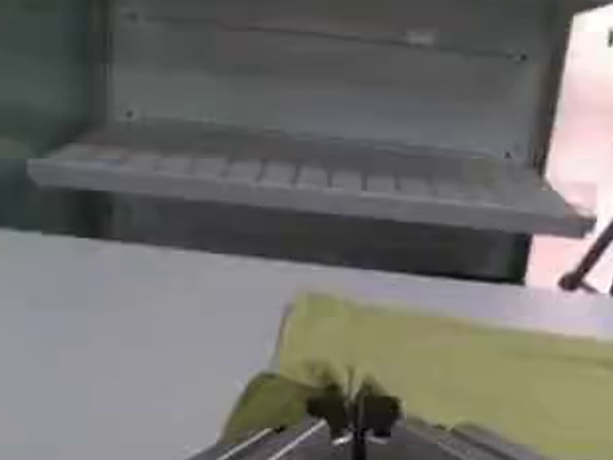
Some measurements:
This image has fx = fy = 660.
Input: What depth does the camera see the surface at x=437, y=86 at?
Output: About 133.3 cm.
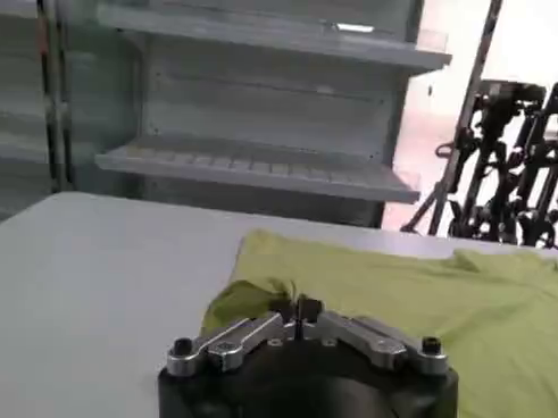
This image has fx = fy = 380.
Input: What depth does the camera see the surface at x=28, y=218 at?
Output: About 46.7 cm.
